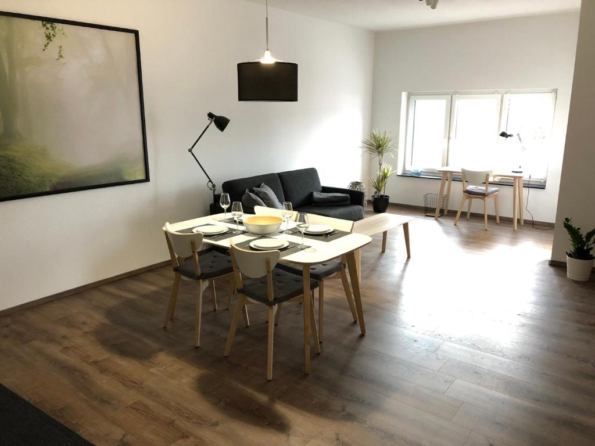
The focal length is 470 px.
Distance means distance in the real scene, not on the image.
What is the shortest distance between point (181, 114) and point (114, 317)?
217cm

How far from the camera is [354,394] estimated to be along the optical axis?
263cm

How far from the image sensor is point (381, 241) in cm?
577

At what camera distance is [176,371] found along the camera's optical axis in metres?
2.87

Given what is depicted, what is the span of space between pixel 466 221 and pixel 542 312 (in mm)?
3280

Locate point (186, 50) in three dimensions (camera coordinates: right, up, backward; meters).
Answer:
(-1.11, 1.73, -4.70)

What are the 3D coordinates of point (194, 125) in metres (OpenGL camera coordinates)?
(-1.08, 1.03, -4.90)

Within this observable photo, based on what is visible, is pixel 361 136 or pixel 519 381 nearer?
pixel 519 381

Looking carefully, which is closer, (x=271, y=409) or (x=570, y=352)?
(x=271, y=409)

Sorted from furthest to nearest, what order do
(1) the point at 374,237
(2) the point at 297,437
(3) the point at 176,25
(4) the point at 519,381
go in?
(1) the point at 374,237 → (3) the point at 176,25 → (4) the point at 519,381 → (2) the point at 297,437

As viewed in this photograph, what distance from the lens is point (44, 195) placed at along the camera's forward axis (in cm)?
375

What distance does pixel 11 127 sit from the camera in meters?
3.48

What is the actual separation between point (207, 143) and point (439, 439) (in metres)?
3.79

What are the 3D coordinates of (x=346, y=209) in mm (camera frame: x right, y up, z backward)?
(593, 158, -5641)

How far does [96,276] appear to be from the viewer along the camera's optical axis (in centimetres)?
424

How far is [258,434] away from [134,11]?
370cm

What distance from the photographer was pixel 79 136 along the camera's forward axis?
391cm

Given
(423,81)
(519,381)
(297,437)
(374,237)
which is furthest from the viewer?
(423,81)

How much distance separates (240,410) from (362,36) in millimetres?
6332

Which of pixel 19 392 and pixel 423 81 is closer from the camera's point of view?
pixel 19 392

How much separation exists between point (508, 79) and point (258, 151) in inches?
145

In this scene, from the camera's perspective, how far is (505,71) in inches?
257

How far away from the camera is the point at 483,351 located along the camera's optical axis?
3111mm
